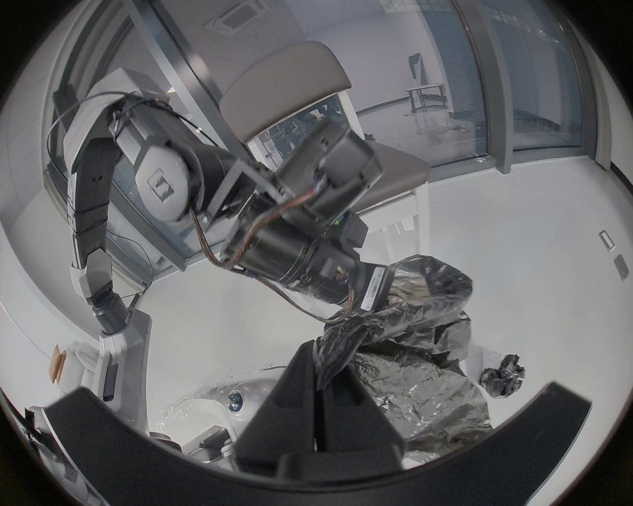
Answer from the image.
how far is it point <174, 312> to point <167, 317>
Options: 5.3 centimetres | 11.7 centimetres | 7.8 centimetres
11.7 centimetres
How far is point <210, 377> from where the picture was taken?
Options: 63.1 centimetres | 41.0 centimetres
63.1 centimetres
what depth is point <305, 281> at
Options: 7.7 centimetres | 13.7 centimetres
13.7 centimetres
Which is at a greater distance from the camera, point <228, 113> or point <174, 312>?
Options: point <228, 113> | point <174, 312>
point <174, 312>
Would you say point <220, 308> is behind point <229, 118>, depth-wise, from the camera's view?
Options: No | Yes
Yes
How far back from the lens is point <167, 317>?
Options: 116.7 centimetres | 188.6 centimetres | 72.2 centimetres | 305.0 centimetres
116.7 centimetres
